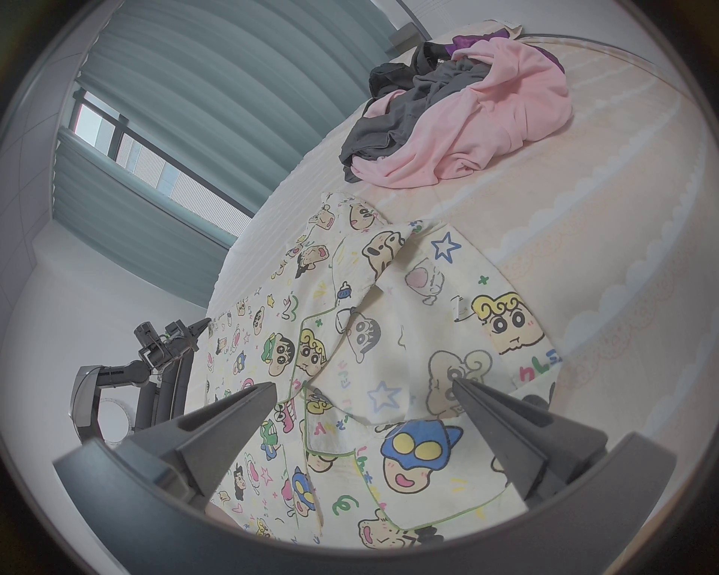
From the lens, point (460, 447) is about 0.074 m away.
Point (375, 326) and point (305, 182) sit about 0.623 m from each other.
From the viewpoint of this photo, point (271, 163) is 1.204 m away.
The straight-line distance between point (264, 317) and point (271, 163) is 1.390 m.
